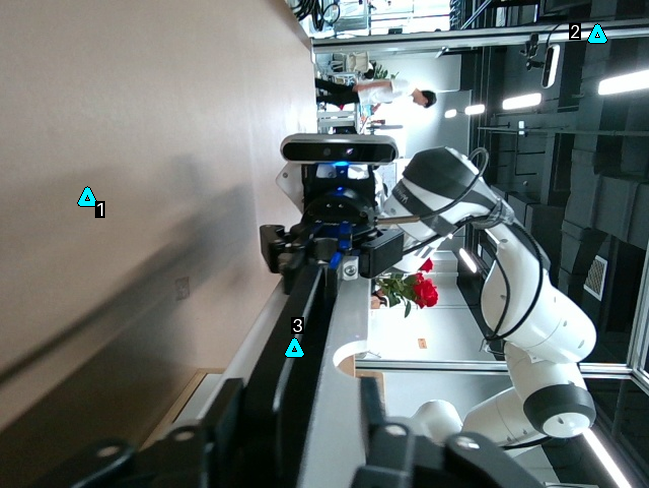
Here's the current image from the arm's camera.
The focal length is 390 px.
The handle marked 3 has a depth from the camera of 17.4 centimetres.
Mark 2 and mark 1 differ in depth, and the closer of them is mark 1.
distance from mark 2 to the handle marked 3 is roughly 146.5 centimetres
